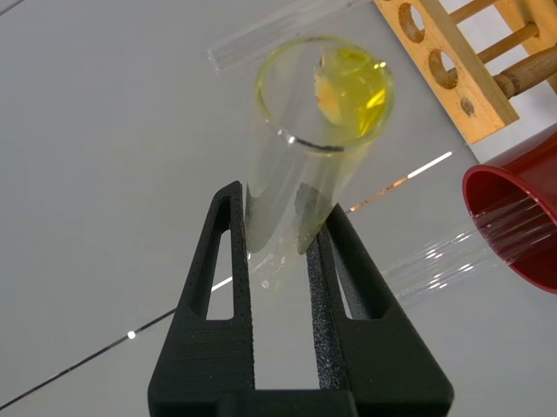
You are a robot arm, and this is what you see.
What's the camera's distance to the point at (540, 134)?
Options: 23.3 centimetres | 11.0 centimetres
23.3 centimetres
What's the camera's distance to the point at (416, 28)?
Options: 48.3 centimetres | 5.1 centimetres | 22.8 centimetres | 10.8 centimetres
22.8 centimetres
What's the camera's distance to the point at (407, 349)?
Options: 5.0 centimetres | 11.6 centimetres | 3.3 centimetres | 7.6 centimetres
7.6 centimetres
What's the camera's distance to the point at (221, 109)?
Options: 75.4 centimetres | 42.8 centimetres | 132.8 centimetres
42.8 centimetres
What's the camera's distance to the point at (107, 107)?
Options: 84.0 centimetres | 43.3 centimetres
43.3 centimetres
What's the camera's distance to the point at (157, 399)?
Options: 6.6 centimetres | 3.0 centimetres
6.6 centimetres
